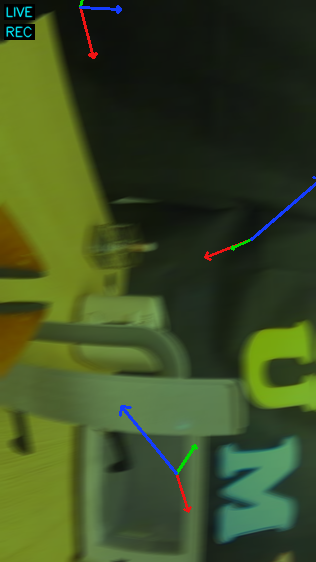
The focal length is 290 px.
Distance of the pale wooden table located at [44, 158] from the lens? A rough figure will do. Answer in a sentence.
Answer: From the look of it, the pale wooden table located at [44, 158] is 38 cm from the camera.
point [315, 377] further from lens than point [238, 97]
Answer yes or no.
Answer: yes
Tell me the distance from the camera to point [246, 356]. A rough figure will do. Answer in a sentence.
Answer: Point [246, 356] lies at roughly 88 cm from the camera.
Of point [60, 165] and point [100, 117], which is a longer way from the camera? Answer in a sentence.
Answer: Of the two, point [60, 165] and point [100, 117], the farther is point [100, 117].
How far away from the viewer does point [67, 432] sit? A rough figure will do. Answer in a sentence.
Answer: From the lens, point [67, 432] is about 41 cm away.
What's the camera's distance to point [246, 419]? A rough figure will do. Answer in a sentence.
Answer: In camera coordinates, point [246, 419] has a depth of 79 cm.
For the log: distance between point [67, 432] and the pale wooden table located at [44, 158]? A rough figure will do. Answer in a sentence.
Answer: The real-world distance between point [67, 432] and the pale wooden table located at [44, 158] is approximately 44 cm.
